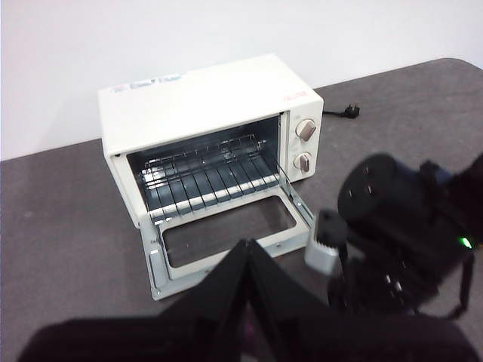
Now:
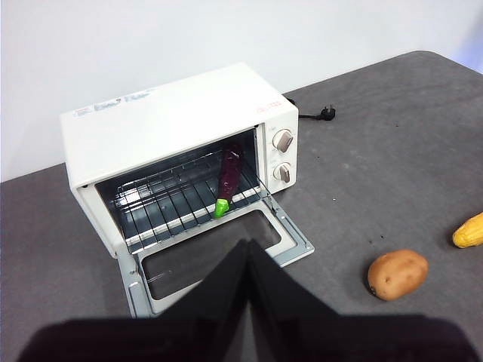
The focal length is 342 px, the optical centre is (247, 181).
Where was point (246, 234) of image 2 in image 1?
[262, 217]
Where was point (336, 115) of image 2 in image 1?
[360, 114]
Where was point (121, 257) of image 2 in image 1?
[144, 227]
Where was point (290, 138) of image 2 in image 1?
[313, 128]
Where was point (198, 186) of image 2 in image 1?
[221, 169]
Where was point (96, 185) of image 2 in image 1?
[127, 155]
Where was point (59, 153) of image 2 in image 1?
[92, 129]
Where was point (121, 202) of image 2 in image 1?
[148, 178]
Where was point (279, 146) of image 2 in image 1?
[302, 135]
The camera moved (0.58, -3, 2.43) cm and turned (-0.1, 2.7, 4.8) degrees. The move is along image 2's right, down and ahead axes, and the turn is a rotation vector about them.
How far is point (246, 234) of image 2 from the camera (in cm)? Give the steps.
In image 1: (262, 217)
Lens distortion: small
With the camera's turn undone = (262, 217) rotated by (0.1, -2.7, -4.8) degrees = (249, 216)
Shift in y = 216 - 234 = -18 px
Pixels from centre = 216 - 181 = 35 px
Depth = (focal length * move down - pixels from centre * move ahead) / shift = (342 * (-3) - 35 * 2.43) / (-18) = (-1026 - 85.05) / (-18) = -1111.05 / (-18) = 61.7 cm
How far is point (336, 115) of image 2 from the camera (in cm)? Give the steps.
In image 1: (360, 114)
Lens distortion: small
With the camera's turn undone = (360, 114) rotated by (0.1, -2.7, -4.8) degrees = (337, 106)
Shift in y = 106 - 115 = -9 px, too small to triangulate
Depth ≈ 87.9 cm
